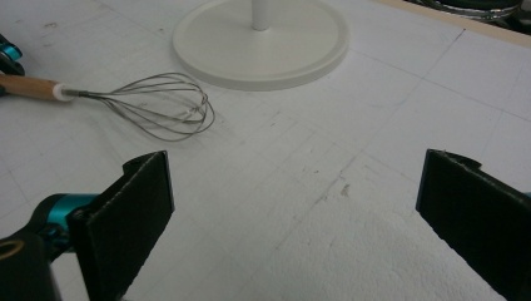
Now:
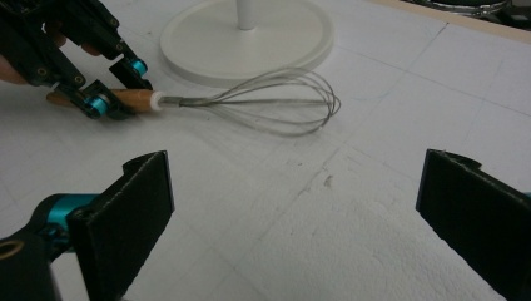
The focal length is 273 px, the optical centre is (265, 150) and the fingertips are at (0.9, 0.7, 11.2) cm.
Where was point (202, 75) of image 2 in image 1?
[215, 76]
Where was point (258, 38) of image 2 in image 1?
[273, 39]
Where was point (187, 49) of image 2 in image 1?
[200, 48]
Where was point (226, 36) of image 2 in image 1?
[239, 37]
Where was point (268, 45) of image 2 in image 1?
[283, 47]
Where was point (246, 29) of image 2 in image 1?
[260, 29]
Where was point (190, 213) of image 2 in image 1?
[206, 220]
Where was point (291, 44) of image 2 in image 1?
[306, 47]
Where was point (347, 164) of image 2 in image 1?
[364, 173]
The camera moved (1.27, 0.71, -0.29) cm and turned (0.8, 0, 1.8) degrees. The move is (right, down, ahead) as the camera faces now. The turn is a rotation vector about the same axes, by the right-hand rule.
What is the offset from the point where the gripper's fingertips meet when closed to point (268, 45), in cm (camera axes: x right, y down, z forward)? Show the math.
In image 1: (283, 47)
Lens distortion: small
With the camera's turn undone = (283, 47) rotated by (-0.8, 0, -1.8) degrees = (280, 51)
Parallax in x = 280 - 268 = 12 px
Pixels from centre = 280 - 265 = 15 px
Depth = (focal length · move right - pixels from centre · move ahead) / parallax = (273 · 1.27 - 15 · (-0.29)) / 12 = (346.71 - (-4.35)) / 12 = 351.06 / 12 = 29.3 cm
Right of the camera = (x - centre x) · depth / focal length = (268 - 265) · 29.3 / 273 = 0.3 cm
Down from the camera = (y - centre y) · depth / focal length = (45 - 150) · 29.3 / 273 = -11.3 cm
Offset = (right, down, depth) - fingertips = (0.3, -11.3, 29.3) - (0.9, 0.7, 11.2) = (-0.6, -12.0, 18.1) cm
Would the fingertips close on that exact spot? no
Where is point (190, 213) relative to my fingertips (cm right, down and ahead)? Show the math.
In image 1: (206, 220)
Lens distortion: small
With the camera's turn undone = (206, 220) rotated by (-0.8, 0, -1.8) degrees = (208, 226)
Parallax in x = 208 - 190 = 18 px
Pixels from centre = 208 - 265 = -57 px
Depth = (focal length · move right - pixels from centre · move ahead) / parallax = (273 · 1.27 - (-57) · (-0.29)) / 18 = (346.71 - 16.53) / 18 = 330.18 / 18 = 18.3 cm
Right of the camera = (x - centre x) · depth / focal length = (190 - 265) · 18.3 / 273 = -5.0 cm
Down from the camera = (y - centre y) · depth / focal length = (213 - 150) · 18.3 / 273 = 4.2 cm
Offset = (right, down, depth) - fingertips = (-5.0, 4.2, 18.3) - (0.9, 0.7, 11.2) = (-5.9, 3.5, 7.1) cm
Would the fingertips close on that exact spot? no
